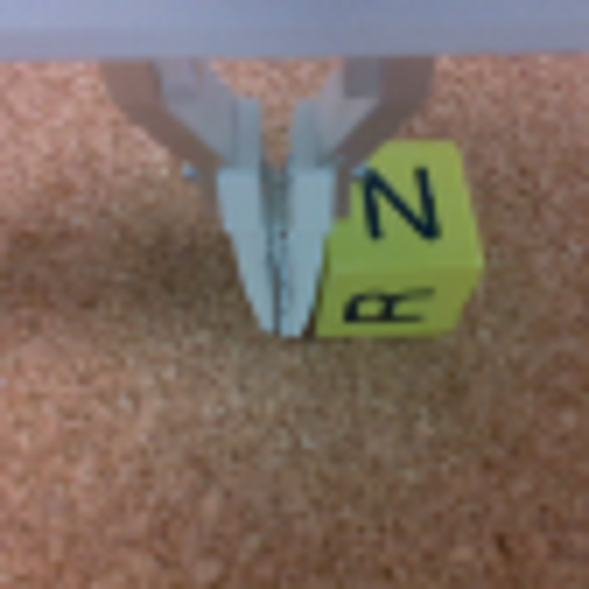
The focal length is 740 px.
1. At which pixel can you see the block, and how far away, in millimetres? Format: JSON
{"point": [396, 262], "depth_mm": 176}
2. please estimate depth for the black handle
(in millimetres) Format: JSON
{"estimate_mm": null}
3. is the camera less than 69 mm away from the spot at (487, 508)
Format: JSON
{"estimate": false}
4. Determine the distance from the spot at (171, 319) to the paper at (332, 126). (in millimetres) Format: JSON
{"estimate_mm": null}
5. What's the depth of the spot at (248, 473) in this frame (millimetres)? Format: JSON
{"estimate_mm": 169}
